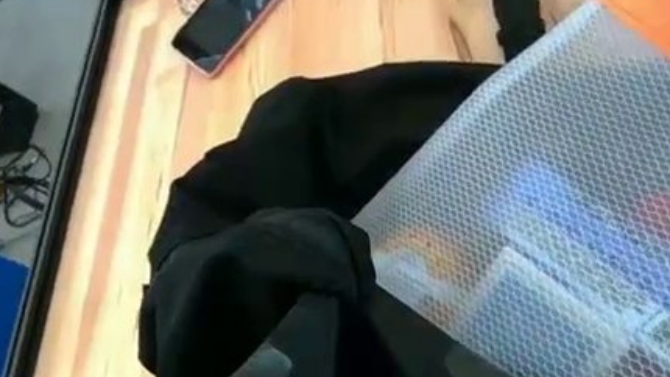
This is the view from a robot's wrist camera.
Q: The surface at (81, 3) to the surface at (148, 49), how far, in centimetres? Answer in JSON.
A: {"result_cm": 237.8}
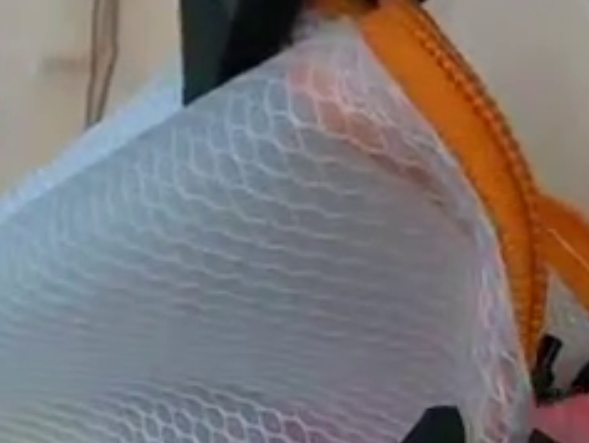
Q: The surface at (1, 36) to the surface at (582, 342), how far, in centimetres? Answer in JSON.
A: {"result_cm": 20.9}
